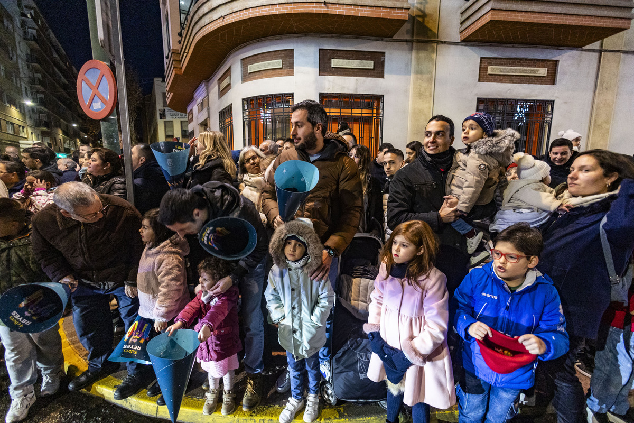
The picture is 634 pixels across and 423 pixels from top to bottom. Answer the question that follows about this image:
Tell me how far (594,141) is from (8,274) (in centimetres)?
1309

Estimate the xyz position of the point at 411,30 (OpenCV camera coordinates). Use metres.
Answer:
(2.68, -5.14, 8.15)

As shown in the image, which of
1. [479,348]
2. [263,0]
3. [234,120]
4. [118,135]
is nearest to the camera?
[479,348]

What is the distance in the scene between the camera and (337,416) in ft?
7.30

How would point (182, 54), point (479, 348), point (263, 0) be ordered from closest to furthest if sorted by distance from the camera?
point (479, 348) < point (263, 0) < point (182, 54)

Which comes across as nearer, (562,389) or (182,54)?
(562,389)

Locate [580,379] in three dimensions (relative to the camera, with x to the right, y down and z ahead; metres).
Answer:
(2.36, 1.51, 2.57)

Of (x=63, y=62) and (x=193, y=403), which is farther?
(x=63, y=62)

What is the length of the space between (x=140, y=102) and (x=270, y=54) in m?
27.2

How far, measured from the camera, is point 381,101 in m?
8.52

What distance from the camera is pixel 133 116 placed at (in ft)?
60.4

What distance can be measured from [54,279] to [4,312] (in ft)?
1.08

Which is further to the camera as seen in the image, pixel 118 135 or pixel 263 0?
pixel 263 0

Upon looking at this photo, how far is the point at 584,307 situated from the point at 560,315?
0.33 meters

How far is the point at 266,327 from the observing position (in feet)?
8.40

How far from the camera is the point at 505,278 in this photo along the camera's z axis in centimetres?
184

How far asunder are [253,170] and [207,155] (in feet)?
2.46

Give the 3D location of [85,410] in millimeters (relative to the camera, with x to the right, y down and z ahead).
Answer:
(-1915, 1643, 2377)

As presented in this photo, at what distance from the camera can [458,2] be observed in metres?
8.13

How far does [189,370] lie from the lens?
1.87m

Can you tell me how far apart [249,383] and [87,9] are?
3576 millimetres

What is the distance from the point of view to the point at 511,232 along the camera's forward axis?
71.7 inches

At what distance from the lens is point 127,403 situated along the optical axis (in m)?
2.40
